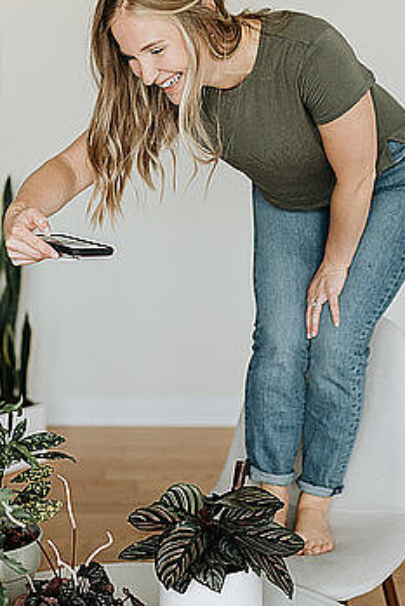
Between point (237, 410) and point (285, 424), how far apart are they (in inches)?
72.6

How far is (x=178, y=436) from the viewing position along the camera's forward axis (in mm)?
3999

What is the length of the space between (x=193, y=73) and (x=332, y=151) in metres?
0.30

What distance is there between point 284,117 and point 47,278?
6.79 feet

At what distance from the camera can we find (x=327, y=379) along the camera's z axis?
2220mm

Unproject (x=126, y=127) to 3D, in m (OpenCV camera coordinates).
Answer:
(-0.13, -0.31, 2.07)

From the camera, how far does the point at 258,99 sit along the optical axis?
81.3 inches

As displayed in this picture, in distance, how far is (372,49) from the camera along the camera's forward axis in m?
3.87

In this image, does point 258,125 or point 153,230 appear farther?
point 153,230

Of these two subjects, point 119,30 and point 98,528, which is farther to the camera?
point 98,528

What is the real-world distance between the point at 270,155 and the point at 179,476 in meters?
1.67

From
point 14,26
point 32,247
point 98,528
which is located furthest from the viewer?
point 14,26

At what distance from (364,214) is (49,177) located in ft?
1.87

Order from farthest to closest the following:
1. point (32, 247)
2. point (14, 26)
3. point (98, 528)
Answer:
point (14, 26), point (98, 528), point (32, 247)

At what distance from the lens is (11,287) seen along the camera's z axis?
12.0 ft

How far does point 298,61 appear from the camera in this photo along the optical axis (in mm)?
2022

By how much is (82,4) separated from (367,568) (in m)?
2.41

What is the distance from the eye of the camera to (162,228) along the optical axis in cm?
401

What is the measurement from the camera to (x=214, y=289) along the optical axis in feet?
13.3

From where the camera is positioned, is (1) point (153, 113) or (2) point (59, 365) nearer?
(1) point (153, 113)

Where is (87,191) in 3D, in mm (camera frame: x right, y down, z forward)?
(-380, -369, 3918)

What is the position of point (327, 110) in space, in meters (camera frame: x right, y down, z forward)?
(0.21, -0.33, 2.03)

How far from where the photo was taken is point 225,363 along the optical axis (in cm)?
411
